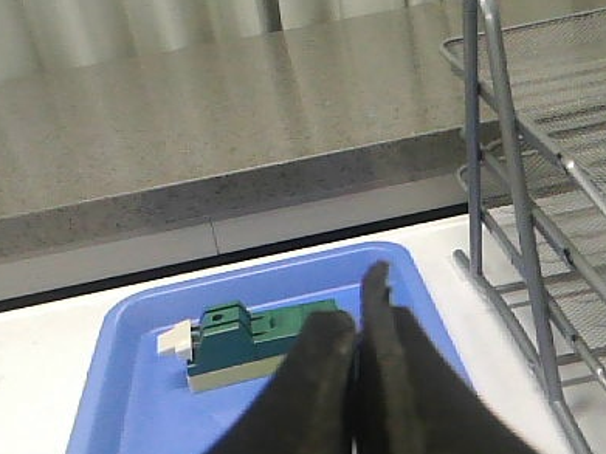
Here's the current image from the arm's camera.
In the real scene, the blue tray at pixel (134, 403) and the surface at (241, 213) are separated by 22.4 centimeters, point to point.
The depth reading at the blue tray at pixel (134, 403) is 58.4 centimeters.
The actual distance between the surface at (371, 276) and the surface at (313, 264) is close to 50.4 centimeters.
